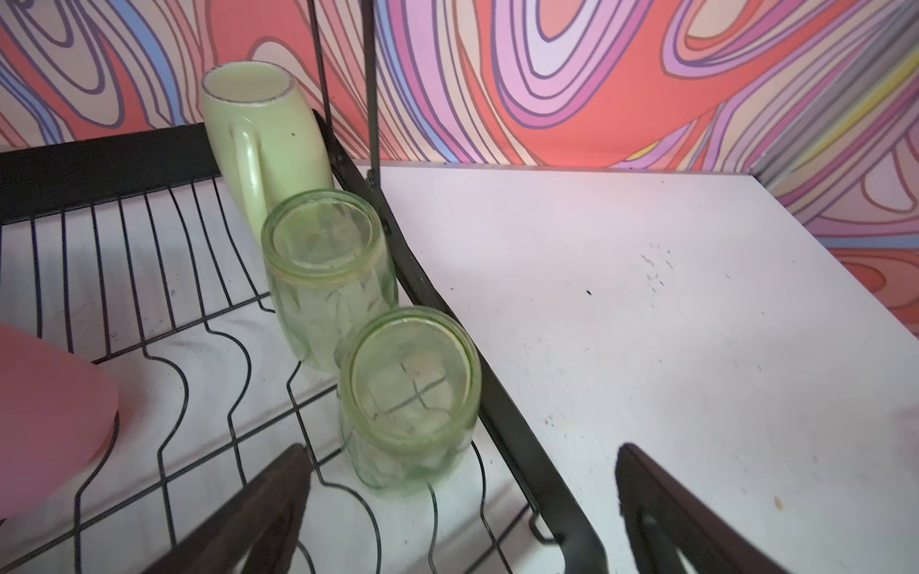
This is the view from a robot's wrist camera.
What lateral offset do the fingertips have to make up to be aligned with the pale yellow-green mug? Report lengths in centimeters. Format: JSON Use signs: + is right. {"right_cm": -12.9}
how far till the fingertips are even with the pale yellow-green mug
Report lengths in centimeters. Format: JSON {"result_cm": 17.4}
